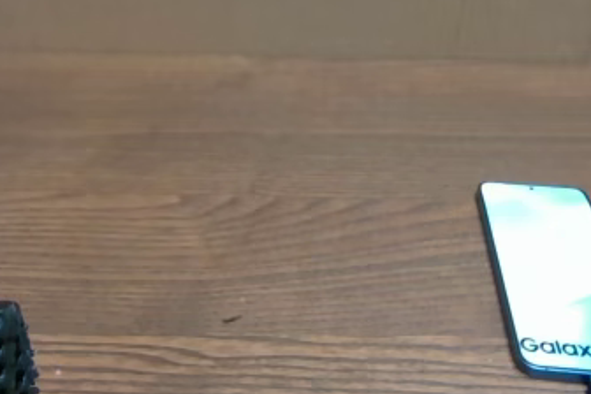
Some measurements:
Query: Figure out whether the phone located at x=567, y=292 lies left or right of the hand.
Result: Right.
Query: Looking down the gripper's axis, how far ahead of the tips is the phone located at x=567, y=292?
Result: 0.179 m.
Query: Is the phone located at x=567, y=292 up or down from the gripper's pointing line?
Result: Down.
